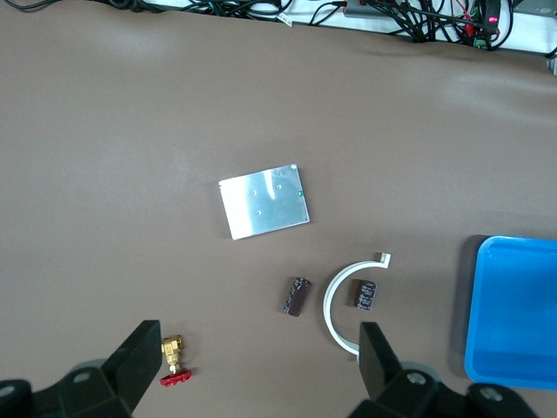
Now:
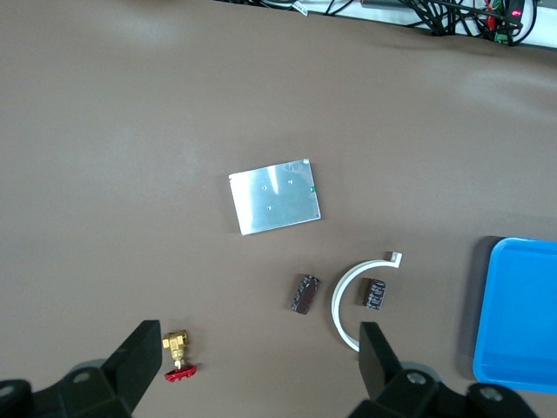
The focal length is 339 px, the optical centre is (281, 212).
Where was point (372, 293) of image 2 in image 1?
[362, 293]
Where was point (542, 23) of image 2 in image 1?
[519, 29]
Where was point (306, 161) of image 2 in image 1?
[294, 166]
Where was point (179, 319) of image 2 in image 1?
[174, 324]
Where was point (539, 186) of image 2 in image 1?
[523, 185]
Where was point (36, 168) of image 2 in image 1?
[31, 179]
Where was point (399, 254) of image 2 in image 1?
[387, 255]
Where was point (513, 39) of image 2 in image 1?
[491, 44]
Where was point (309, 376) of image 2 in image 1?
[303, 378]
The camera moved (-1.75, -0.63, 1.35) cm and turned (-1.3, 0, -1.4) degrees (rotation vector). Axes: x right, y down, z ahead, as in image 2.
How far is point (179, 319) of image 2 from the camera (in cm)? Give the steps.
Match in image 1: (174, 324)
Lens distortion: small
Without the rotation = (174, 324) rotated by (1.3, 0, 1.4) degrees = (172, 313)
Shift in x = 172 - 179 = -7 px, too small to triangulate
Estimated depth ≈ 57.9 cm
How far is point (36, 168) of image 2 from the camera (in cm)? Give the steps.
Match in image 1: (31, 179)
Lens distortion: small
Without the rotation = (31, 179) rotated by (1.3, 0, 1.4) degrees = (31, 165)
Shift in x = 31 - 36 = -5 px, too small to triangulate
Estimated depth ≈ 55.5 cm
